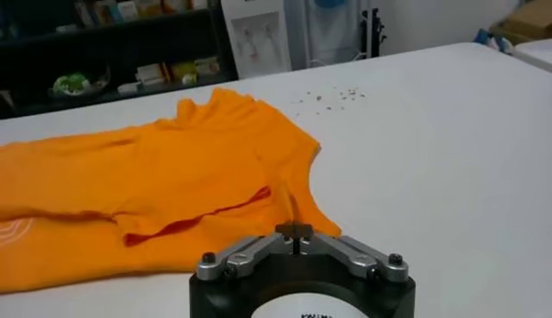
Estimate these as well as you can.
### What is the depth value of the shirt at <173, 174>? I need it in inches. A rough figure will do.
Roughly 14 inches

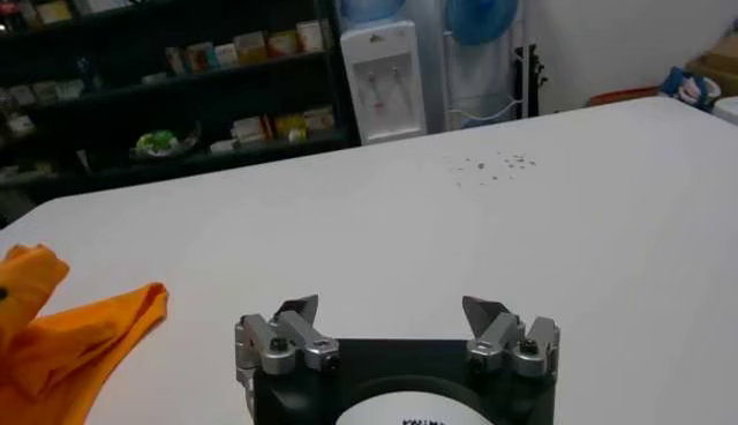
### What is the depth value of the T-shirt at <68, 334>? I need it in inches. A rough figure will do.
Roughly 14 inches

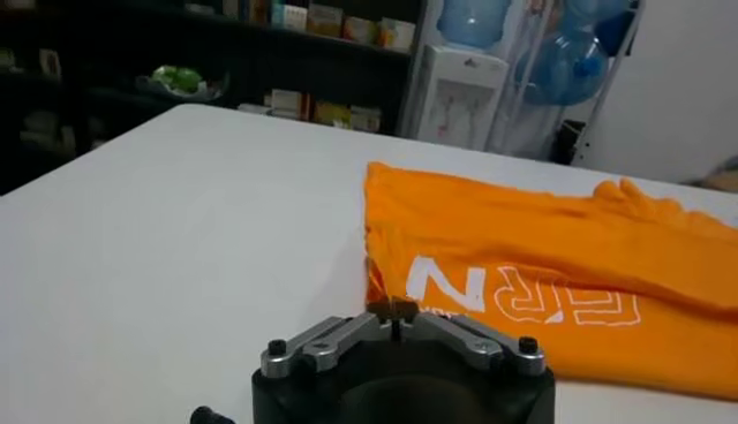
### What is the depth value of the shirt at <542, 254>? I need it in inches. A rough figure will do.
Roughly 14 inches

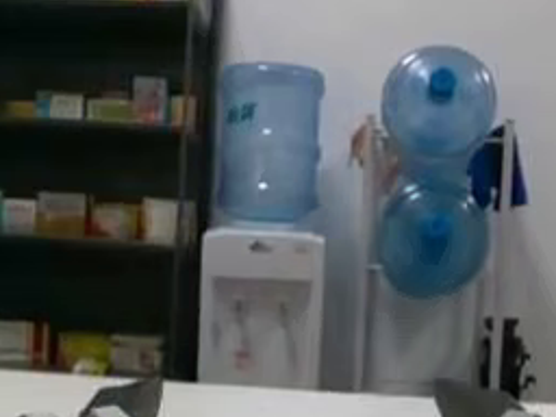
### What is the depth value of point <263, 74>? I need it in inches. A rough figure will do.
Roughly 70 inches

